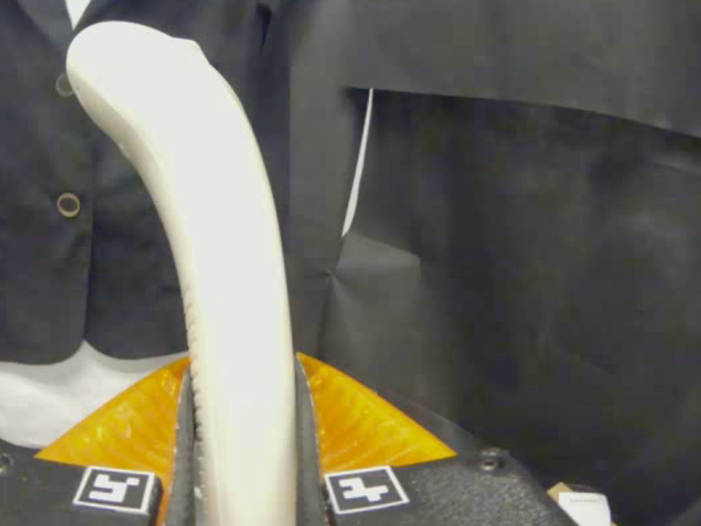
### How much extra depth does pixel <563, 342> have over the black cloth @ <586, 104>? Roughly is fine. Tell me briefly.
About 201 millimeters.

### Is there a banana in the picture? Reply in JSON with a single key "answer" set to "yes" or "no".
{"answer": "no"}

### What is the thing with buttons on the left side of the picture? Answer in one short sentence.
It is a dark jacket.

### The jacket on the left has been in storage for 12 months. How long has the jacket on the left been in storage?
12 months

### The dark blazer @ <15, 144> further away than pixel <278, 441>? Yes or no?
yes

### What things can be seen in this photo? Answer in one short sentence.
A long curved white object, a dark buttoned jacket, black sheet material, white fabric, and a gripper with orange parts and black-and-white markers.

